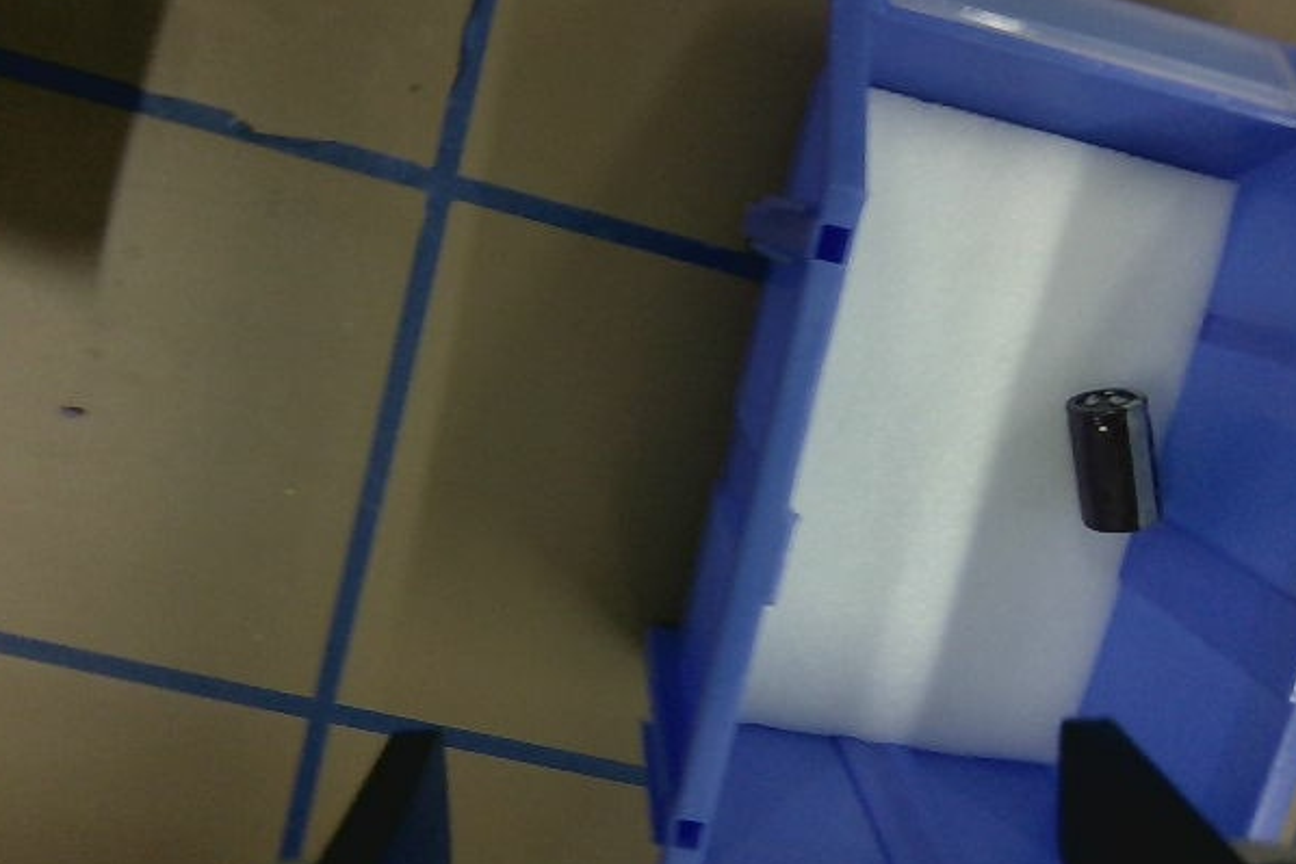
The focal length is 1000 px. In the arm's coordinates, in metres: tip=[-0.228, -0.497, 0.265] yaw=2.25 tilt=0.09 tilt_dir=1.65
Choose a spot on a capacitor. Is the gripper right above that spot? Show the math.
Capacitor: at (1110, 423)
Going straight down, the gripper lands at: (652, 419)
Error right in the picture ≈ 0.191 m
Error up in the picture ≈ -0.002 m
Picture right, in the arm's axes = (cos(yaw), sin(yaw)) = (cos(2.25), sin(2.25)) = (-0.628, 0.778)
Picture up, in the arm's axes = (-sin(yaw), cos(yaw)) = (-0.778, -0.628)
Move = error right * picture right + error up * picture up = 0.191 * (-0.628, 0.778) + (-0.002) * (-0.778, -0.628) = (-0.118, 0.150) m
Goal = tip + move = (-0.228, -0.497) + (-0.118, 0.150) = (-0.346, -0.347) m
Distance to move = sqrt((-0.118)^2 + 0.150^2) = 0.191 m
Lined up (within 0.02 m)? 0.191 >= 0.02, so no
